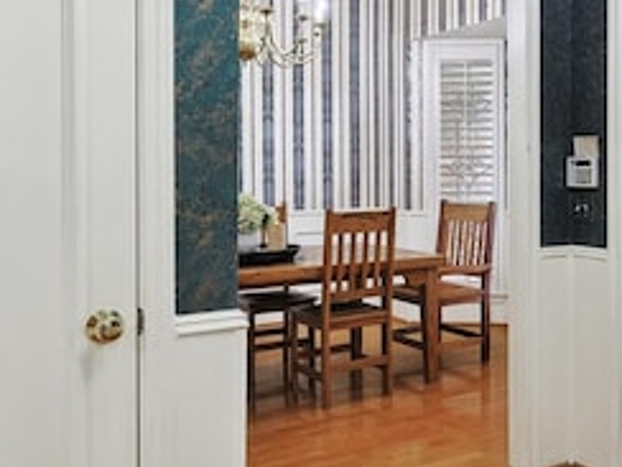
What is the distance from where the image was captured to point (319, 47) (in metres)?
6.75

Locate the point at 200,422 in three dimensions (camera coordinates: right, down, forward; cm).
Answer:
(-23, 43, 192)

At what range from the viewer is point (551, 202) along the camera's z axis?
3.25 metres

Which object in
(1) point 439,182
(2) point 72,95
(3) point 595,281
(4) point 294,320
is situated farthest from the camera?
(1) point 439,182

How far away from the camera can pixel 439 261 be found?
4.79 m

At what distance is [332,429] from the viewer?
13.2 feet

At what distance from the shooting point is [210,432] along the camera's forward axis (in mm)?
1933

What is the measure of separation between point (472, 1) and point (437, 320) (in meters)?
2.60

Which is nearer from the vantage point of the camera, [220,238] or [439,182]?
[220,238]

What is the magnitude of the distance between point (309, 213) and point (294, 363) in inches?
88.9

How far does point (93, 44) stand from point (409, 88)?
17.0ft

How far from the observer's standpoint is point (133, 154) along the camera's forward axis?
1806 mm

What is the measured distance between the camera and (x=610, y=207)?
9.91ft

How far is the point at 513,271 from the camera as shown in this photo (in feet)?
10.7

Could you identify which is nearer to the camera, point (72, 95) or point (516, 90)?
point (72, 95)

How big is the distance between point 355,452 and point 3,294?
7.49 feet

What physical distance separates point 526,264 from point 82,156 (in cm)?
203

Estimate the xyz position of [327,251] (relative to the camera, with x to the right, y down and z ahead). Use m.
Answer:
(0.12, 0.09, 4.38)

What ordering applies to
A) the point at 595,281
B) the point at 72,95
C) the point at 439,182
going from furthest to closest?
the point at 439,182
the point at 595,281
the point at 72,95

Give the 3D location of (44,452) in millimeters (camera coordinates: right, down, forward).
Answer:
(-522, 444, 1809)

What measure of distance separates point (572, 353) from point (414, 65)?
3.88 metres

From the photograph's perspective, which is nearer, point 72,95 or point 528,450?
point 72,95

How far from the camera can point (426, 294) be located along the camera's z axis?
488 centimetres
